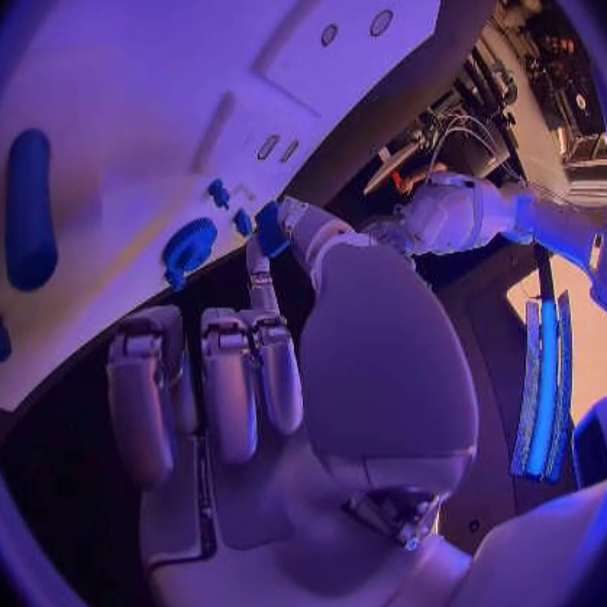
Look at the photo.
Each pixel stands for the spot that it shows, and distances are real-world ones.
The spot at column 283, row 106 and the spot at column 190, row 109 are 0.072m apart.
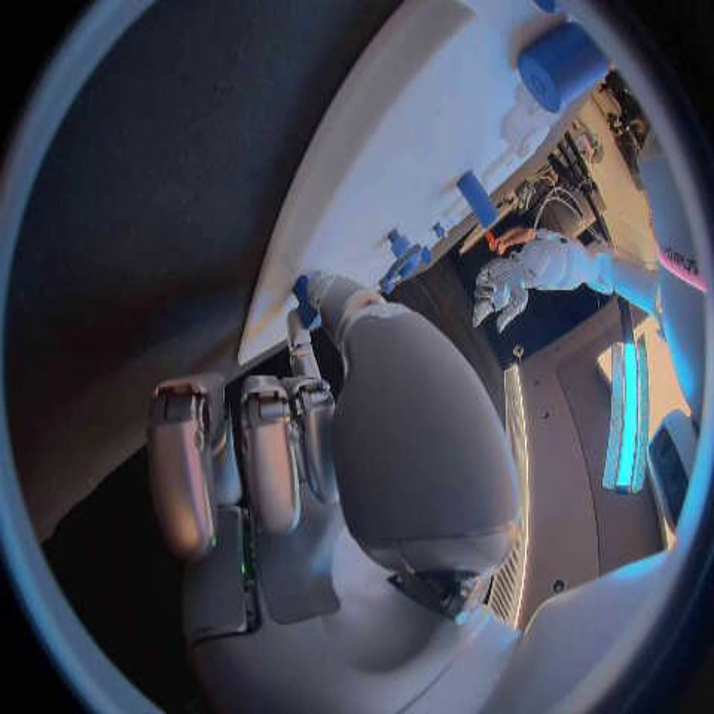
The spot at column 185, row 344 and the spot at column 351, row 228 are 0.109m apart.
